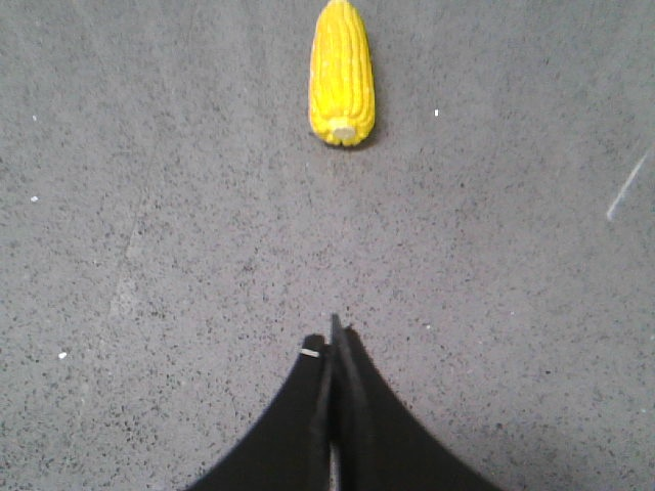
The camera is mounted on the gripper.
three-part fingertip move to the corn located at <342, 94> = 0.8 centimetres to the right; 3.6 centimetres up; 28.7 centimetres forward
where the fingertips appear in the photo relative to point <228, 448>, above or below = above
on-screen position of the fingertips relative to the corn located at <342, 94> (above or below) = below
